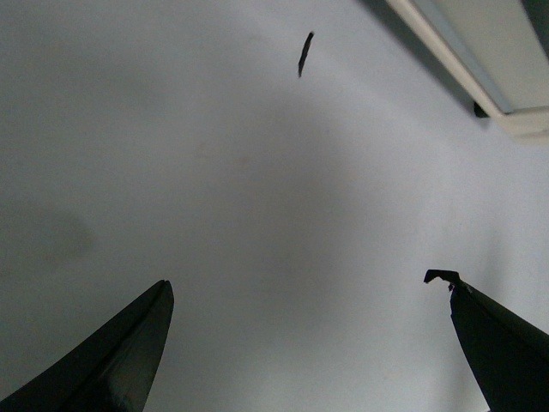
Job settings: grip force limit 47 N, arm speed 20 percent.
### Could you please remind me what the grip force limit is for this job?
47 N

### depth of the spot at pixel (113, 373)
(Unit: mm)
71 mm

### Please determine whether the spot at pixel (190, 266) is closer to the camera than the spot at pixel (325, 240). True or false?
true

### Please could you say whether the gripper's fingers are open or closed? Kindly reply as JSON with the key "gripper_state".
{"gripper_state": "open"}

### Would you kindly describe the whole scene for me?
The camera looks onto a smooth, pale grey or white surface that is mostly bare, with a short, thin dark mark or sliver near the top. Dark gripper fingers reach in from the lower left and lower right. Part of a beige-edged object with a grey panel shows in the upper right corner.

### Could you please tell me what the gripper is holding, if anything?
Nothing

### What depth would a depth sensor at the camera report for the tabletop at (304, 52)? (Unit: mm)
153 mm

